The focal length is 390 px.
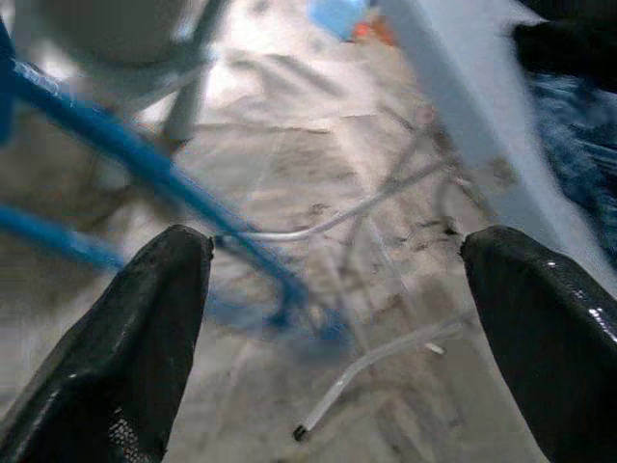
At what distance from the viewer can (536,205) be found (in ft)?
1.207

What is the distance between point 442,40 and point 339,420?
87.9 cm

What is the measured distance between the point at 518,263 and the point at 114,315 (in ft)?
0.243

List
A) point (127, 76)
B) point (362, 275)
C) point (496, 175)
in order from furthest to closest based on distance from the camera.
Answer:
point (362, 275) → point (127, 76) → point (496, 175)

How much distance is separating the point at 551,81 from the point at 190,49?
744 mm

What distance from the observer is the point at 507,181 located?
0.381 meters

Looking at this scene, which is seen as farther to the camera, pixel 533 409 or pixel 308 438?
pixel 308 438

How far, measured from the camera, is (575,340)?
63mm

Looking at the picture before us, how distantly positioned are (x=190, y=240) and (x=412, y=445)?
1191 millimetres

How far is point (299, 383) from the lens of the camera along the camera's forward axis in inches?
37.93

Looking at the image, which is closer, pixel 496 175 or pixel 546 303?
pixel 546 303

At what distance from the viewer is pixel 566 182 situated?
15.98 inches

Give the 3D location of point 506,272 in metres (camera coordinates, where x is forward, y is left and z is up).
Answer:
(0.080, -0.041, -0.010)

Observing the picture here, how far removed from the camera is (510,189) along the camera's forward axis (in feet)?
1.245

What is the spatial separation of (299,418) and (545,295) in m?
0.960

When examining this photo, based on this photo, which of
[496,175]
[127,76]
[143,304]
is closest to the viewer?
[143,304]

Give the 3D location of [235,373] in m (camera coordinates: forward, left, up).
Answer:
(0.890, 0.162, -0.336)

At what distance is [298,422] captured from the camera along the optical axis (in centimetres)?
91.3

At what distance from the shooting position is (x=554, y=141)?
42.4 centimetres

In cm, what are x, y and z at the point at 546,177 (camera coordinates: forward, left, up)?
(40.4, -24.9, 5.0)

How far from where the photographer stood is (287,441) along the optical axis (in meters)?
0.882

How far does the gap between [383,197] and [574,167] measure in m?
0.547

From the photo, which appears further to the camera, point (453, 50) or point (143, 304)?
point (453, 50)
